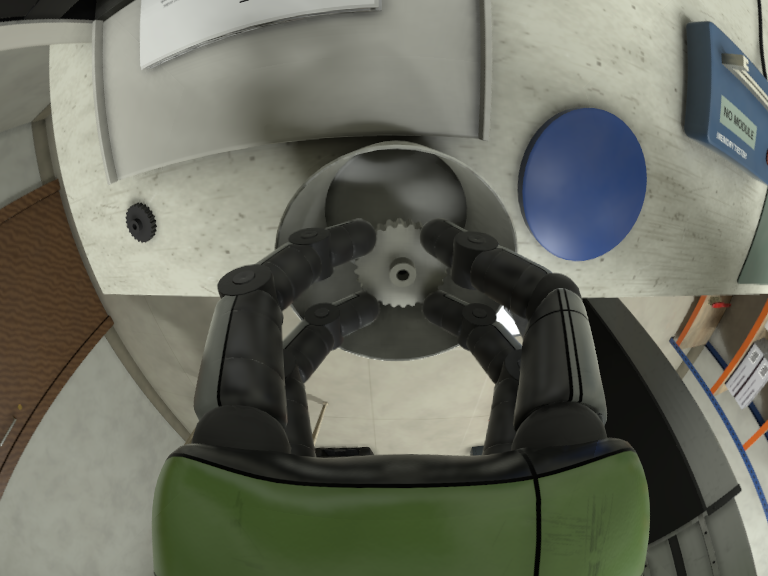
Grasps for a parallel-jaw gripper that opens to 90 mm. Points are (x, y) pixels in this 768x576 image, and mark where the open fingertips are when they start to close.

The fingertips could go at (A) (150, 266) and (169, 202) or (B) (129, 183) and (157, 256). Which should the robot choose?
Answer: B

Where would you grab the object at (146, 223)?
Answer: [[129, 193], [155, 249]]

